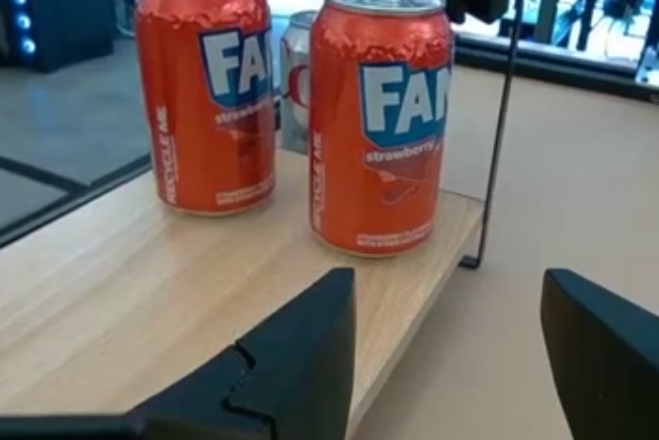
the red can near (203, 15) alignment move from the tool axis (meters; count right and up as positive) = -0.10, 0.04
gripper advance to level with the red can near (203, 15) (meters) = 0.19
